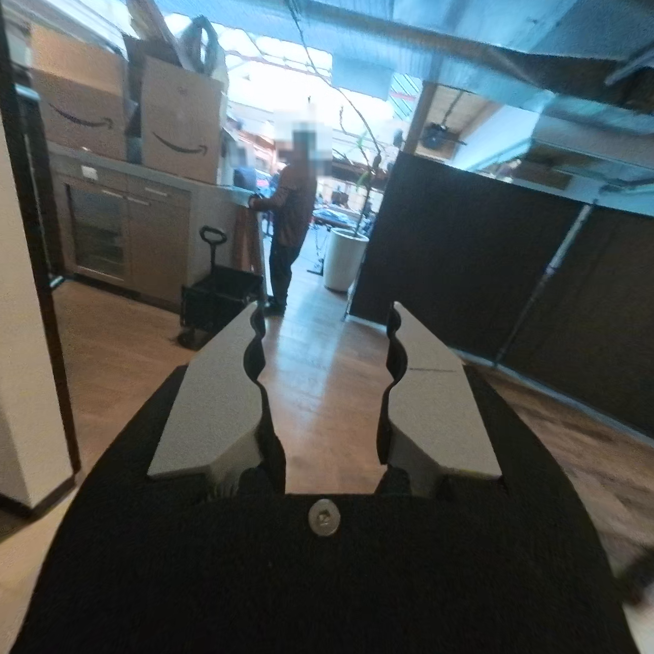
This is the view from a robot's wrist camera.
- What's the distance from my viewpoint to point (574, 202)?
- 253cm
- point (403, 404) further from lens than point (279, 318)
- No
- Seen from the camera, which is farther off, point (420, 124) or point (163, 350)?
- Point (420, 124)
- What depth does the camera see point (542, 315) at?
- 287cm
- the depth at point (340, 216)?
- 442cm
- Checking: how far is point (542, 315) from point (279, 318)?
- 276cm
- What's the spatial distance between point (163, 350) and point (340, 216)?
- 344cm
